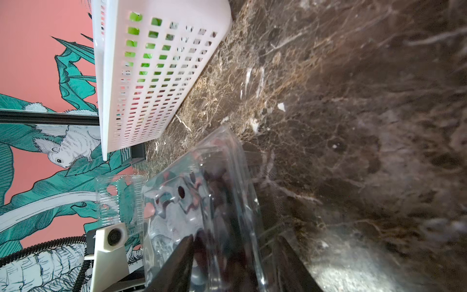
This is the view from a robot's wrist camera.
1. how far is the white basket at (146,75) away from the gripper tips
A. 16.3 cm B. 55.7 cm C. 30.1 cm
A
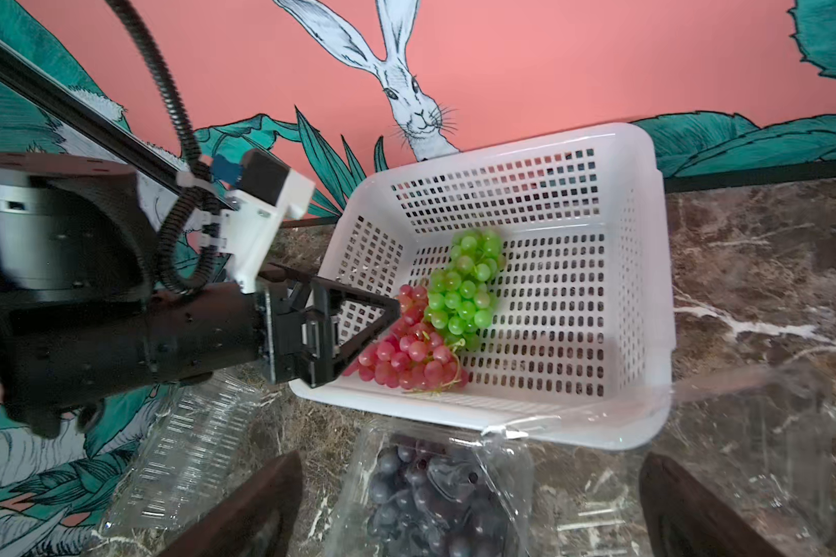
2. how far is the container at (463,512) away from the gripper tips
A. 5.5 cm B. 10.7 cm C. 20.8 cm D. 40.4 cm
C
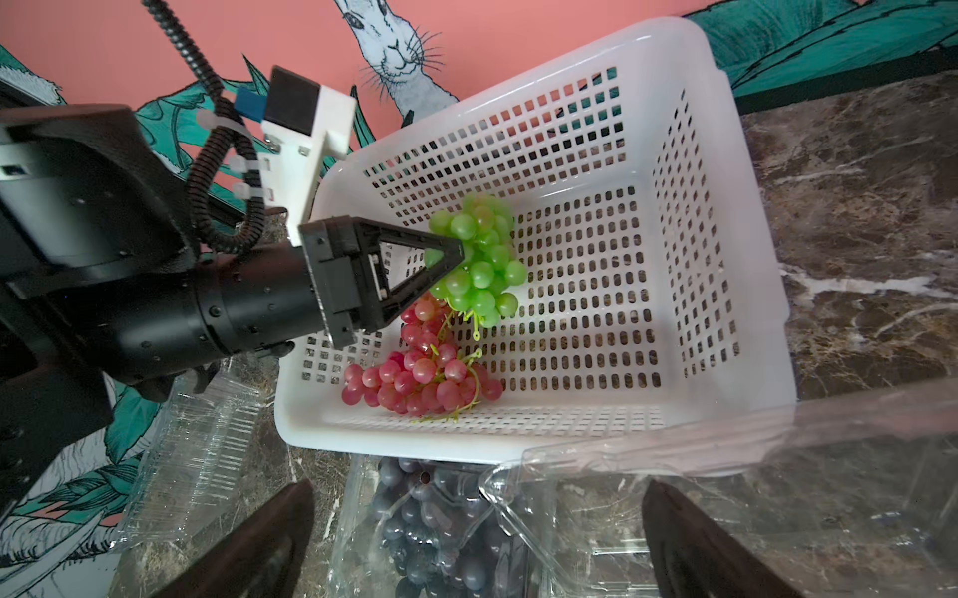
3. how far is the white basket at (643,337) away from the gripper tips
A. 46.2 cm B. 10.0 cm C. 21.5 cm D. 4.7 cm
C
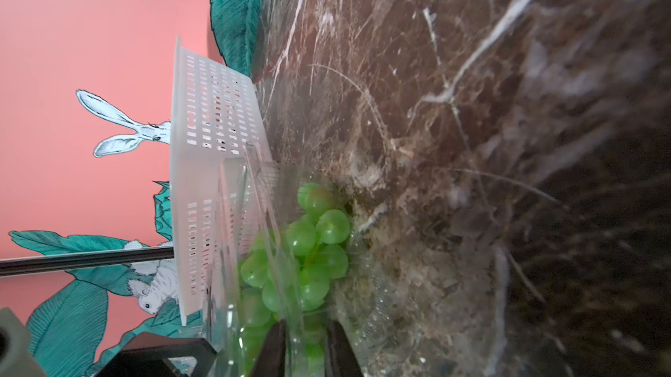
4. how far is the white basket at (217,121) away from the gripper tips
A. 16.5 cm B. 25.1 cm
B
